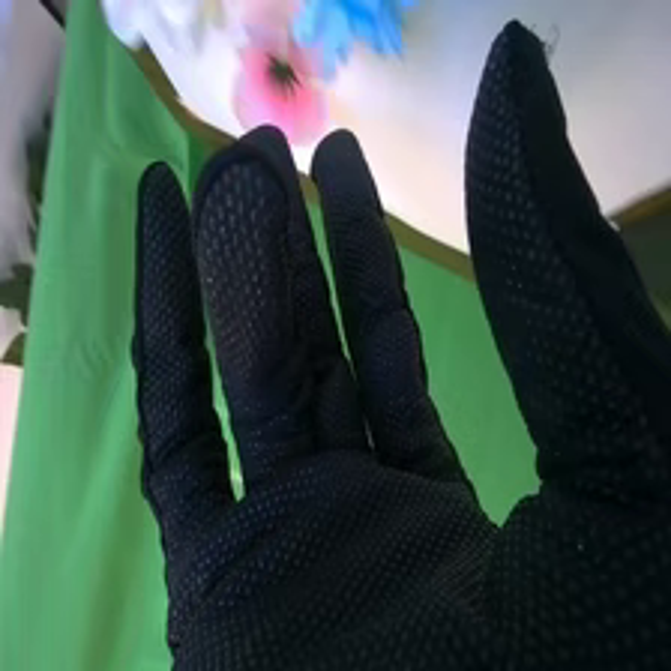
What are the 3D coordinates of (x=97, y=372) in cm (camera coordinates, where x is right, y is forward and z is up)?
(-49.7, 69.1, -4.7)

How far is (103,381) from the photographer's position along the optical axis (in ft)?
2.27

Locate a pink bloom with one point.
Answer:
(283, 94)

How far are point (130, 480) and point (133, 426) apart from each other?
0.06m

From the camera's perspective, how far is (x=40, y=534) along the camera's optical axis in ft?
2.34

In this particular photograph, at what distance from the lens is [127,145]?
0.67 meters

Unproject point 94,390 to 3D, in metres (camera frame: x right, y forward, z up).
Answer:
(-0.504, 0.692, -0.068)

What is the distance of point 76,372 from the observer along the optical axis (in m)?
0.70

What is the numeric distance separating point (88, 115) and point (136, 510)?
0.46 metres

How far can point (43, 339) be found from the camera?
0.70 metres

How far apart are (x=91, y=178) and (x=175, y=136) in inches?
7.21

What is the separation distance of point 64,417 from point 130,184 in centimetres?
31.1

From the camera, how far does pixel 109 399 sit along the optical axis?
68.8 centimetres

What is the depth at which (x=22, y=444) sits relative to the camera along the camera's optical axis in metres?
0.72

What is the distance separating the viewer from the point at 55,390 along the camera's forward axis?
703 mm
